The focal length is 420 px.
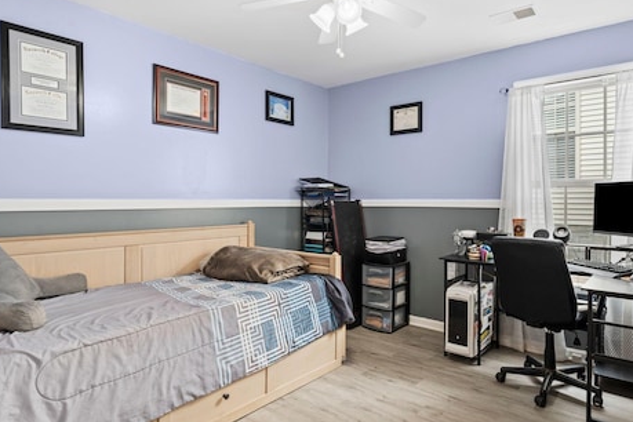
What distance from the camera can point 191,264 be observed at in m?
3.34

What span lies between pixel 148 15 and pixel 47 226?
5.00 feet

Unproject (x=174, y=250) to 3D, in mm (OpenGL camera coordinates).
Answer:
(-1046, -294, -3226)

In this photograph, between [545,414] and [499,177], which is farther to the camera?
[499,177]

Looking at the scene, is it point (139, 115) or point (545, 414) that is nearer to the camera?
point (545, 414)

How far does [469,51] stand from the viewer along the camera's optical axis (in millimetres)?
3408

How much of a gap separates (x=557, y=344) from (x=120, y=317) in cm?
292

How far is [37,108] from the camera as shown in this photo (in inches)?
104

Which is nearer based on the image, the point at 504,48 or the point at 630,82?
the point at 630,82

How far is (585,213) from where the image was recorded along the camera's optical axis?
2.97 m

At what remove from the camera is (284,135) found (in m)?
4.13

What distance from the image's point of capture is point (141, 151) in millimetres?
3126

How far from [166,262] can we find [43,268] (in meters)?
0.76

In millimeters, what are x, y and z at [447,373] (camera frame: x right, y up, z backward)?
(915, -1121, -2801)

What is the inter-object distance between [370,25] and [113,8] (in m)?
1.70

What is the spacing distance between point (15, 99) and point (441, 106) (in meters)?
3.09

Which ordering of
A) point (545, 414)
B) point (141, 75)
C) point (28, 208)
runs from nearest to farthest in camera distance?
point (545, 414), point (28, 208), point (141, 75)

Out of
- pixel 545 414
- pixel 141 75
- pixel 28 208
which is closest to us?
pixel 545 414

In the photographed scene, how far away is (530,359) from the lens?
8.65 feet

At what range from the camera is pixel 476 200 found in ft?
11.4

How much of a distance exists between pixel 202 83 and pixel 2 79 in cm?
131

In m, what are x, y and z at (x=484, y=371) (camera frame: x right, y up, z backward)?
(1.18, -1.12, -2.80)

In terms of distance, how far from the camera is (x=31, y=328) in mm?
1836
